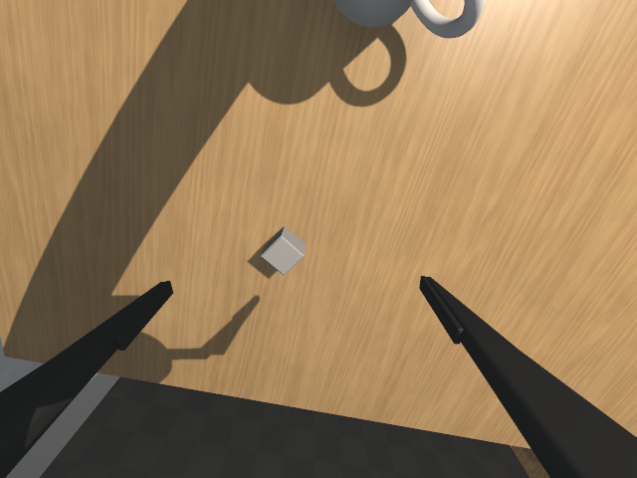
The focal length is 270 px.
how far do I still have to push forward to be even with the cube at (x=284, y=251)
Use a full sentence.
The remaining forward travel before the fingers are even with the cube at (x=284, y=251) is 4.6 inches.
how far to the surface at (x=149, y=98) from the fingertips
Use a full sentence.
The gap between the jaw tips and the surface at (x=149, y=98) is about 8.4 inches.
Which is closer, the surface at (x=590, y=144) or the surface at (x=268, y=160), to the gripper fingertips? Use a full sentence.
Looking at the surface at (x=590, y=144) and the surface at (x=268, y=160), the one closer to the robot's fingers is the surface at (x=268, y=160).
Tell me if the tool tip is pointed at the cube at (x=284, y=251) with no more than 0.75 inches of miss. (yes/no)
No
